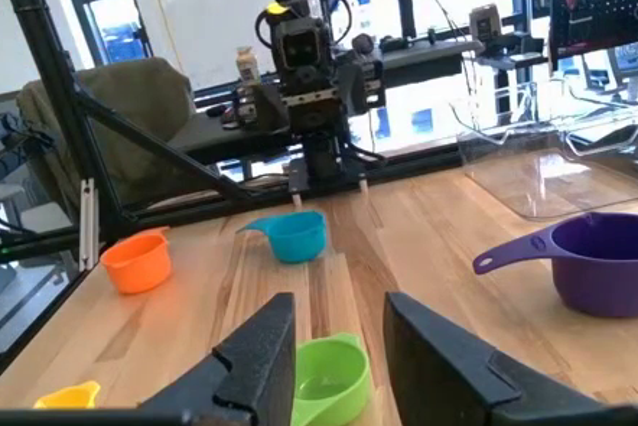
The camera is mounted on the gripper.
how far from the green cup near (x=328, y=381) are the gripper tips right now 10.0 inches
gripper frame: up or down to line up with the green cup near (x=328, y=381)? down
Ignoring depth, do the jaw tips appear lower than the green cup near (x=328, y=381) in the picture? no
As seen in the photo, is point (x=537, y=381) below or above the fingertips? below
